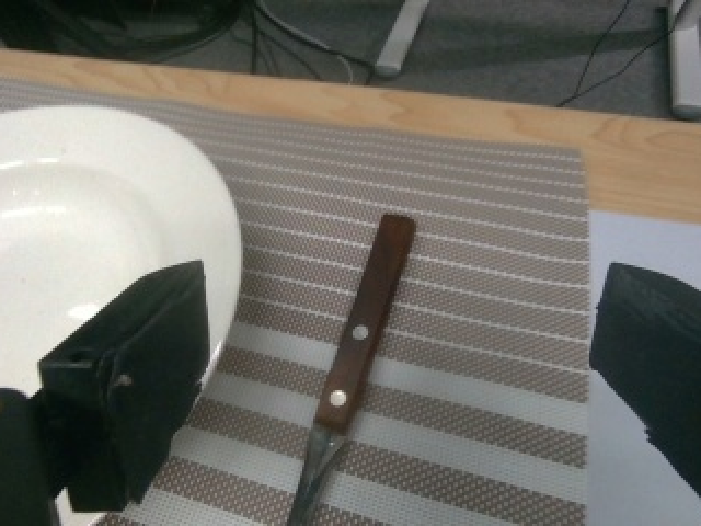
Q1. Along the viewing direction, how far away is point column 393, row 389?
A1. 181 mm.

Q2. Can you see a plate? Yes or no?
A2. Yes.

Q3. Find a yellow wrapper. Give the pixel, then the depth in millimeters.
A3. Not in frame.

